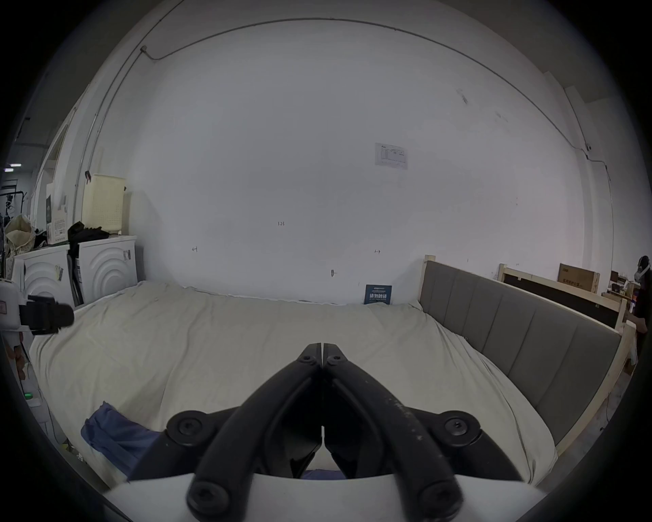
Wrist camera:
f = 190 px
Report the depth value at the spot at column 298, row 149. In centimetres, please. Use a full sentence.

The distance from the camera to the spot at column 298, row 149 is 108.3 centimetres.

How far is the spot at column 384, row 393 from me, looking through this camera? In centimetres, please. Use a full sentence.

The spot at column 384, row 393 lies at roughly 6.0 centimetres from the camera.

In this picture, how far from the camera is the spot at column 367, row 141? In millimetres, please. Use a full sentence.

In camera coordinates, the spot at column 367, row 141 has a depth of 1077 millimetres.

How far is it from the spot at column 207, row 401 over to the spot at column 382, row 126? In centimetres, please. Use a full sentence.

The distance from the spot at column 207, row 401 to the spot at column 382, row 126 is 159.8 centimetres.

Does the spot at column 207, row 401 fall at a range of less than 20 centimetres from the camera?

no

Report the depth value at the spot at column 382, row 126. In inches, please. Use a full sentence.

The spot at column 382, row 126 has a depth from the camera of 41.6 inches.

